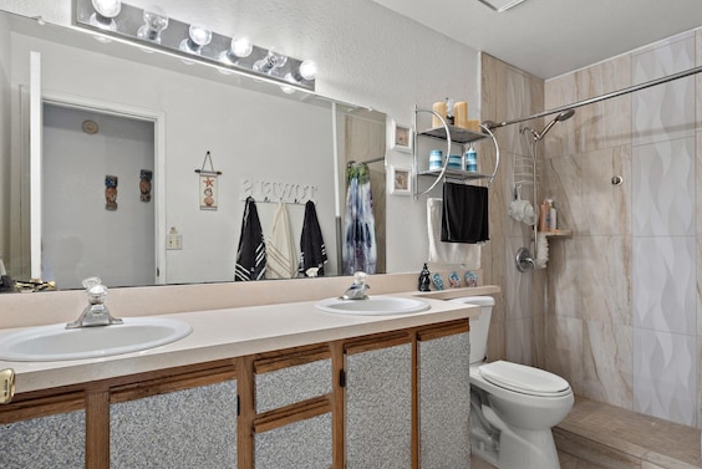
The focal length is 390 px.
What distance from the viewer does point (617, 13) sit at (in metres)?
2.21

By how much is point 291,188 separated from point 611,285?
2.29 meters

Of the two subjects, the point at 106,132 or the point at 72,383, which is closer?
the point at 72,383

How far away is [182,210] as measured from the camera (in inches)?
59.5

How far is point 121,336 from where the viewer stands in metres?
1.18

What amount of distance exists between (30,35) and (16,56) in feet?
0.27

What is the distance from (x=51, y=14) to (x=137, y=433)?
1.36 metres

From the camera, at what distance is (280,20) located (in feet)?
5.93

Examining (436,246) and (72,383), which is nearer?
(72,383)

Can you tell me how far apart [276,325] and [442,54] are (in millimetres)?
2012

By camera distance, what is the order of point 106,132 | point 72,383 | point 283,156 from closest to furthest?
point 72,383 < point 106,132 < point 283,156

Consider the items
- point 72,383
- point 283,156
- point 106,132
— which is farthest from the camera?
point 283,156

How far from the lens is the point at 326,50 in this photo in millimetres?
1946

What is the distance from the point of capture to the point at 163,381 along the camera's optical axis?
3.09 feet

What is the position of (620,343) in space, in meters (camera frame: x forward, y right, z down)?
(2.64, 1.79, 0.73)

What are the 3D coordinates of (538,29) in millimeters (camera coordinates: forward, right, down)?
(2366, 1104, -1212)

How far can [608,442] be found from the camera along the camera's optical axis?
2104mm

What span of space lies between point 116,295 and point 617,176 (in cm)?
299

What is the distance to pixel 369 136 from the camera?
209 cm

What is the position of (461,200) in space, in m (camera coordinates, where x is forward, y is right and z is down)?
(2.33, 0.65, -0.20)

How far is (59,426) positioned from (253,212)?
1022 mm

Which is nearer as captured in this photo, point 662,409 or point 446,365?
point 446,365

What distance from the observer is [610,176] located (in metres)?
2.72
